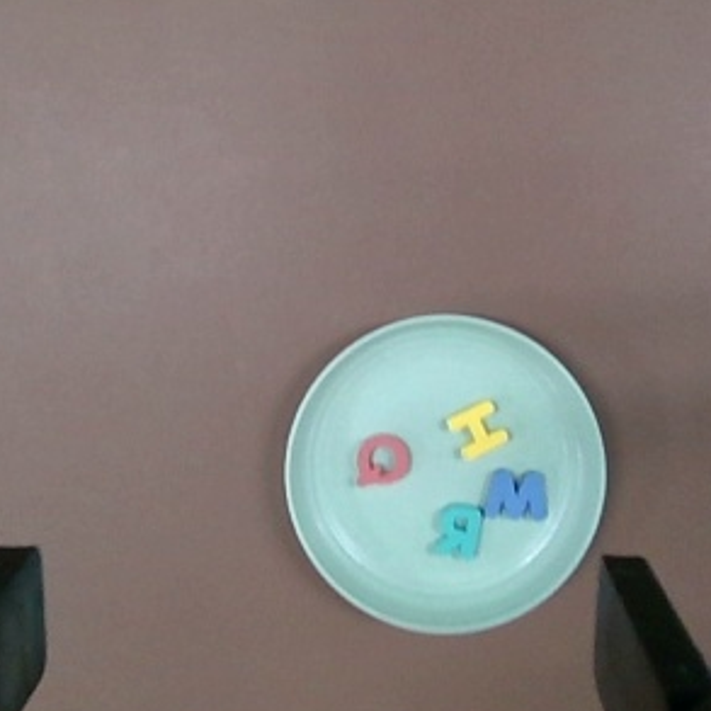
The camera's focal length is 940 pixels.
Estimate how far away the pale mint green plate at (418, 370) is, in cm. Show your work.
Real size ≈ 20.0 cm
Opposite edges: (285, 474), (605, 474)
Size in the image = 605 - 285 = 320 px
Distance = focal length · real size / size in the image = 940 · 20.0 / 320 = 58.8 cm
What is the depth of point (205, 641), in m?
0.61
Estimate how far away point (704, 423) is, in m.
0.61
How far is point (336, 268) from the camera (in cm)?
61.3
